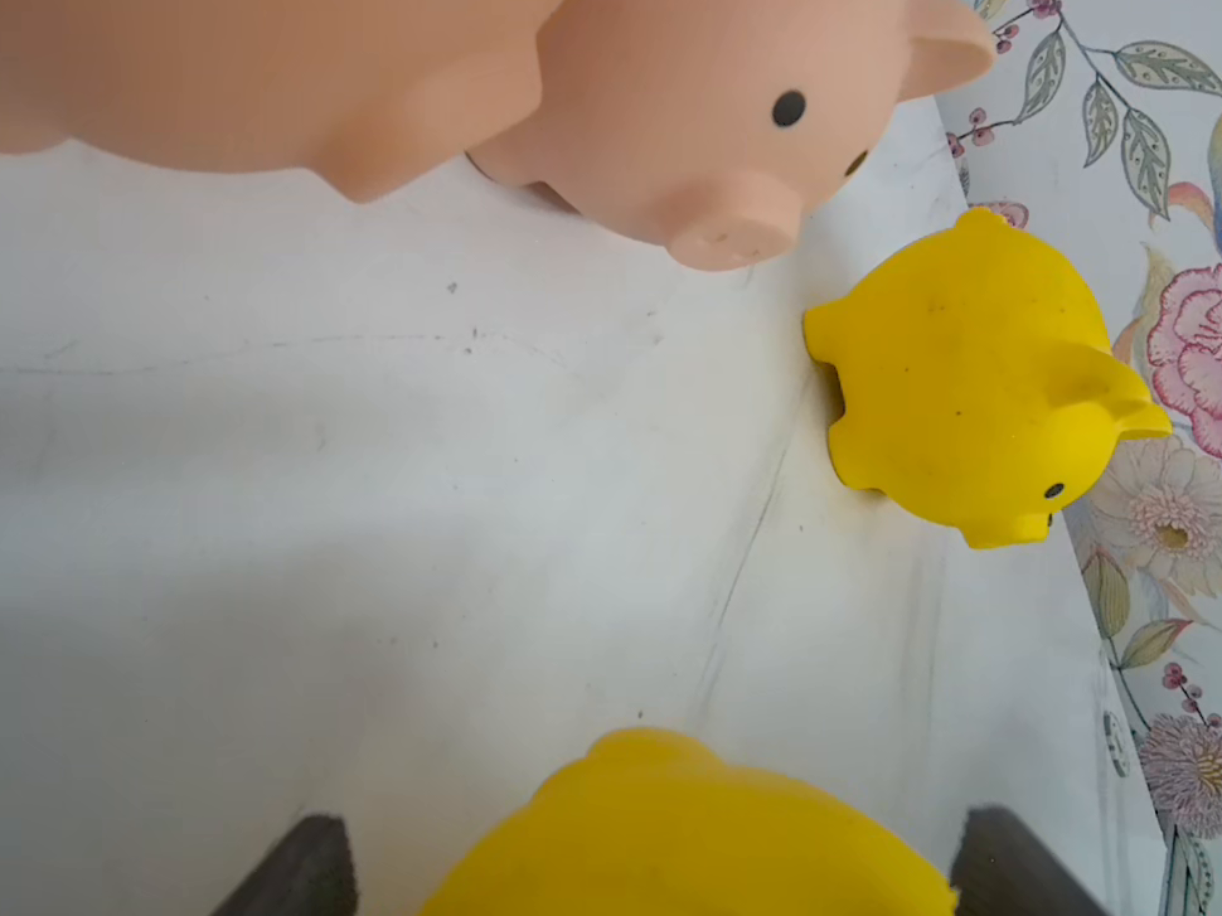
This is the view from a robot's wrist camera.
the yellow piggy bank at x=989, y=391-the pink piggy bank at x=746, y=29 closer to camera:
The pink piggy bank.
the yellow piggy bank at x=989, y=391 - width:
10.9cm.
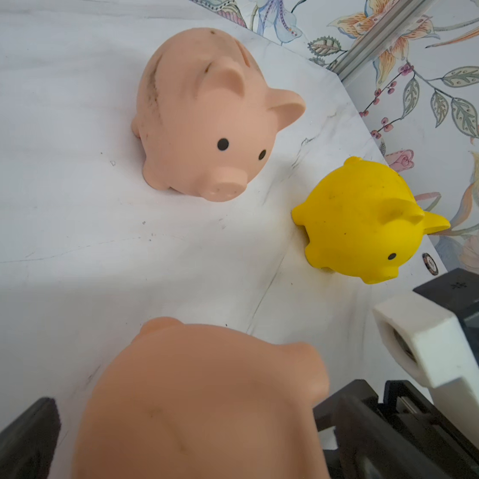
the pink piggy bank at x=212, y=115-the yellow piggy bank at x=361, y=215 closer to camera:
The pink piggy bank.
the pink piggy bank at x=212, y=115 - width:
10.3cm.
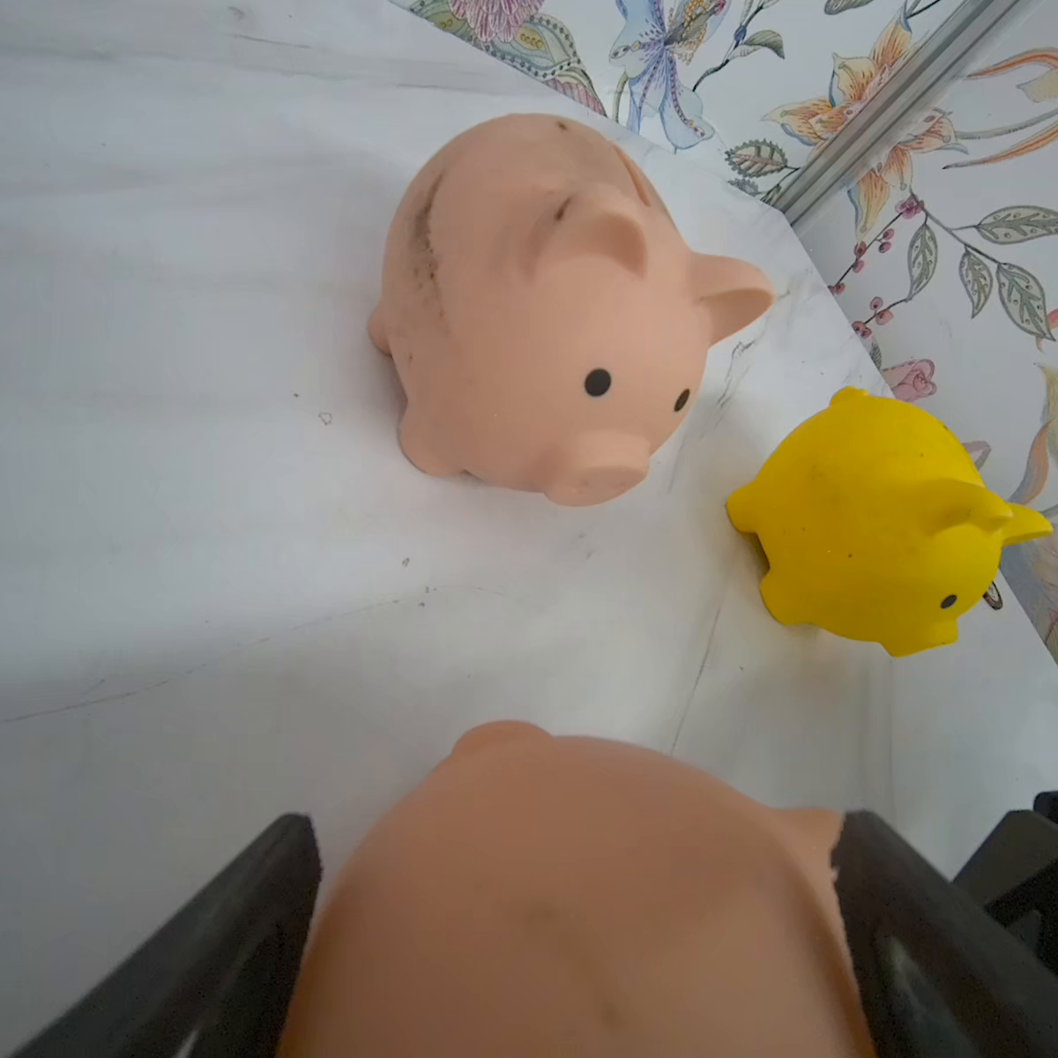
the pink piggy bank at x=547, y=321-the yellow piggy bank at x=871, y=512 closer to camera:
The pink piggy bank.
